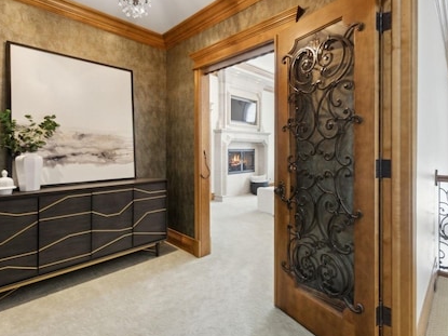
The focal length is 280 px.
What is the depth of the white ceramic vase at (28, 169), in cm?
248.4
